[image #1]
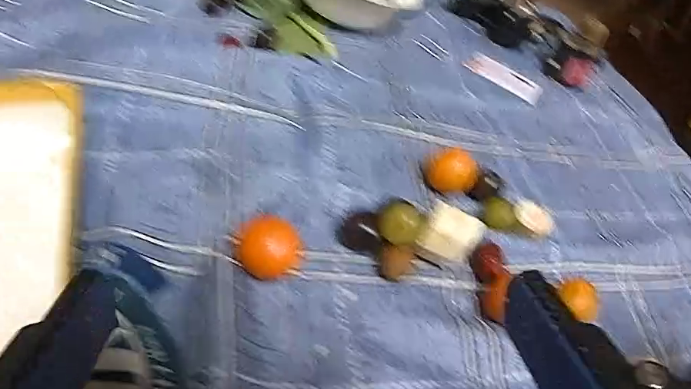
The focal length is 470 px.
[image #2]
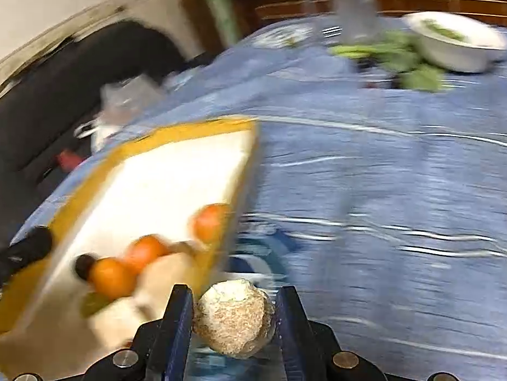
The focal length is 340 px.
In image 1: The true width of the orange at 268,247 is 1.4 inches.
